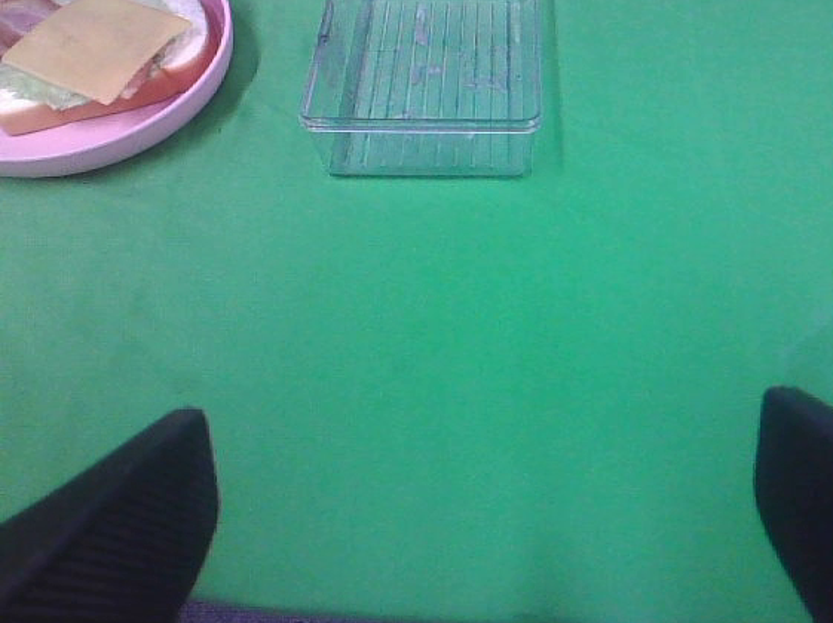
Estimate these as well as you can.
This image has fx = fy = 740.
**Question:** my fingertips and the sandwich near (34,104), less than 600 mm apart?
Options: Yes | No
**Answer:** Yes

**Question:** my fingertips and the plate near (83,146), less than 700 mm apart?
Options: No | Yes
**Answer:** Yes

